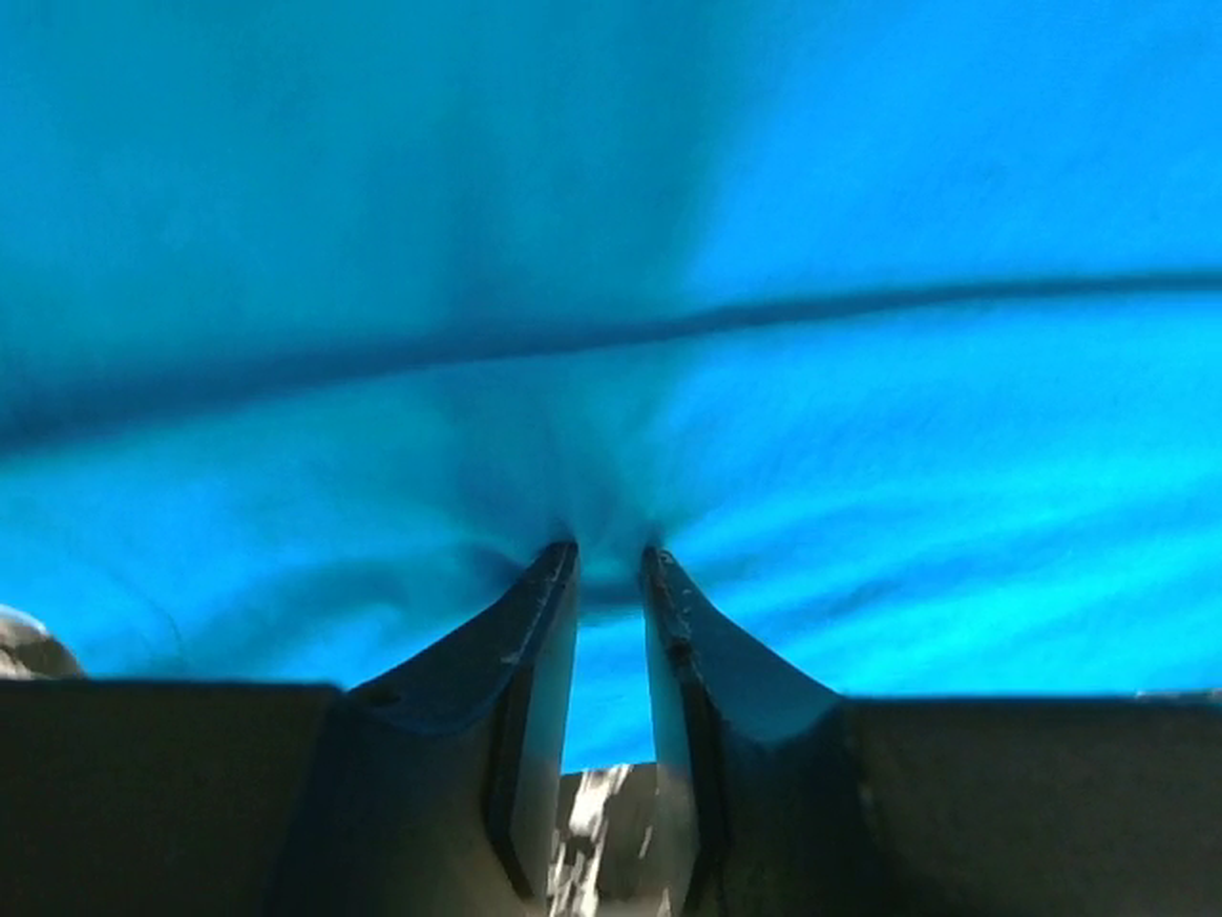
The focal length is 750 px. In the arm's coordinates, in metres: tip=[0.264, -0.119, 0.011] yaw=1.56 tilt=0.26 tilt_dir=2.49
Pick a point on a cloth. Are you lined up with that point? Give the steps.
Cloth: at (802, 230)
Going straight down, the gripper lands at: (604, 561)
Offset right in the image ≈ 0.031 m
Offset up in the image ≈ 0.065 m
Image right, in the arm's axes = (cos(yaw), sin(yaw)) = (cos(1.56), sin(1.56)) = (0.011, 1.000)
Image up, in the arm's axes = (-sin(yaw), cos(yaw)) = (-1.000, 0.011)
Move = offset right × image right + offset up × image up = 0.031 × (0.011, 1.000) + 0.065 × (-1.000, 0.011) = (-0.065, 0.032) m
New position = tip + move = (0.264, -0.119) + (-0.065, 0.032) = (0.199, -0.087) m
Length of the move = √((-0.065)² + 0.032²) = 0.072 m
Lined up (within 0.02 m)? 0.072 ≥ 0.02, so no
